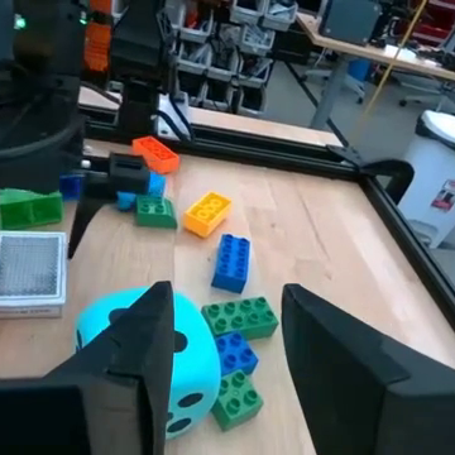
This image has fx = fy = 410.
1. A tool is carried from the cyan die located at (195, 373) straight over to the white card pack. Does it head right or left in the picture?
left
2. Which way could the white card pack slide in the image and risk hitting the blue brick located at (234, 245), right or left?
right
3. Which side edge of the image is the blue brick located at (234, 245) not nearer to than the orange brick located at (161, 158), left or right?
left
4. If pixels are streamed from the bottom row upward, does the blue brick located at (234, 245) arrive before the cyan die located at (195, 373)?
no
5. Measuring in pixels up from the bottom edge of the photo, is the cyan die located at (195, 373) at a greater height than the blue brick located at (234, 245)?
no
6. Someone says the orange brick located at (161, 158) is nearer to the camera than the white card pack. Are they right?
no
